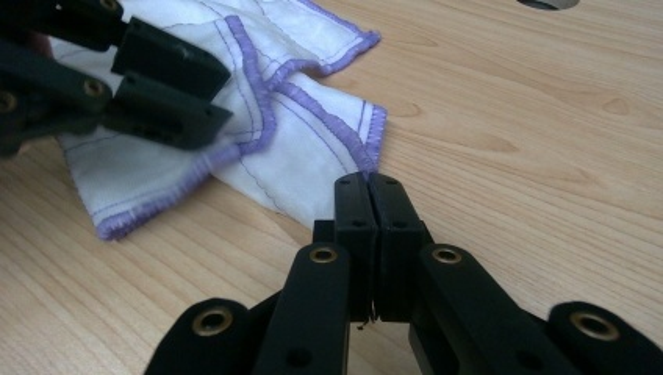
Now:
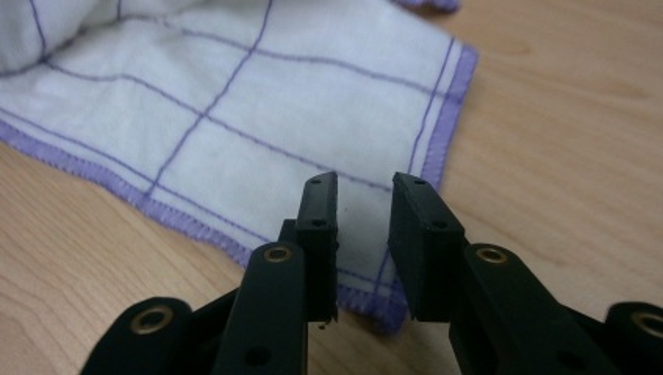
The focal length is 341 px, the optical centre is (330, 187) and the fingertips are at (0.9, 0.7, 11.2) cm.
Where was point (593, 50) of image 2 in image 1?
[474, 109]
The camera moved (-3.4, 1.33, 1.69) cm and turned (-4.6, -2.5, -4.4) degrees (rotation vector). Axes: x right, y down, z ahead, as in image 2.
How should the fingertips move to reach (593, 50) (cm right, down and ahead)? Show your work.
In image 1: (474, 109)
Lens distortion: small
Corrected for the turn = (474, 109) rotated by (4.6, 2.5, 4.4) degrees = (502, 90)
Disparity in x = 502 - 593 = -91 px
Pixels from centre = 502 - 330 = 172 px
Depth = (focal length * move right - pixels from centre * move ahead) / disparity = (341 * (-3.4) - 172 * 1.69) / (-91) = (-1159.4 - 290.68) / (-91) = -1450.08 / (-91) = 15.9 cm
Right of the camera = (x - centre x) * depth / focal length = (593 - 330) * 15.9 / 341 = 12.3 cm
Down from the camera = (y - centre y) * depth / focal length = (50 - 187) * 15.9 / 341 = -6.4 cm
Offset = (right, down, depth) - fingertips = (12.3, -6.4, 15.9) - (0.9, 0.7, 11.2) = (11.4, -7.1, 4.7) cm
Is that point where the fingertips would close? no
